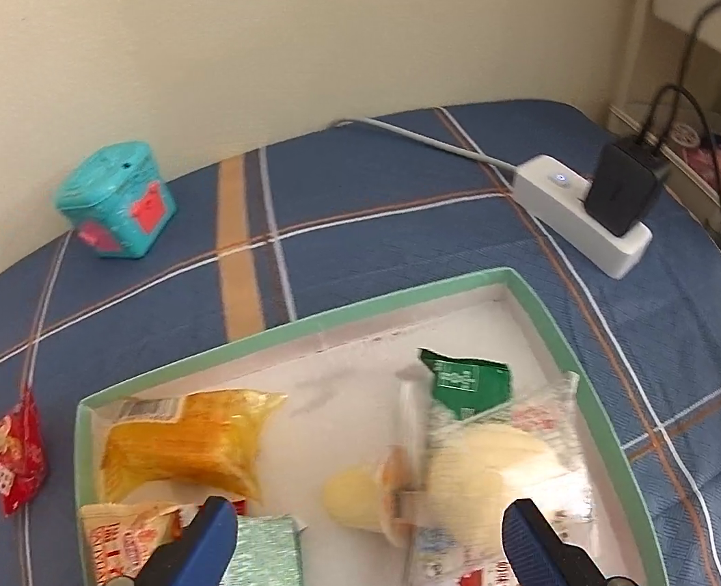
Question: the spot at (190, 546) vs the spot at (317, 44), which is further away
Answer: the spot at (317, 44)

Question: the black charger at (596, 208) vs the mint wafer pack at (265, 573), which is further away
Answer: the black charger

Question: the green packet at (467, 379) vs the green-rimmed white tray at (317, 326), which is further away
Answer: the green-rimmed white tray

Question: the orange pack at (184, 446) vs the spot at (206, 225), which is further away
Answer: the spot at (206, 225)

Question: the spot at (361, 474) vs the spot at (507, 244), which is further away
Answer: the spot at (507, 244)

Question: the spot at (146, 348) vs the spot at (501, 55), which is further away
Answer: the spot at (501, 55)

